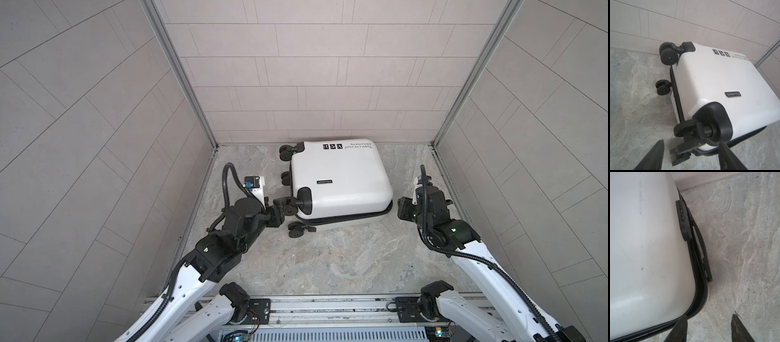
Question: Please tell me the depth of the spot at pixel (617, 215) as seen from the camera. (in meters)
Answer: 0.160m

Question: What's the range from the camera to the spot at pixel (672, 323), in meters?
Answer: 0.144m

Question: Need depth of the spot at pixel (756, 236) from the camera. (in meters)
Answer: 0.300m

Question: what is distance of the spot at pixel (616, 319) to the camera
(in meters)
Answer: 0.111m

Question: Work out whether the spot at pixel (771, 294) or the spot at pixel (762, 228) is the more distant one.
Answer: the spot at pixel (762, 228)

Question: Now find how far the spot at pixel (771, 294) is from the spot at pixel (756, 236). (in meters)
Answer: 0.160m

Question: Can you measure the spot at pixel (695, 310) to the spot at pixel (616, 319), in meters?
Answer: 0.095m

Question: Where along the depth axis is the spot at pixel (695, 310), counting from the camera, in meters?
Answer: 0.161m

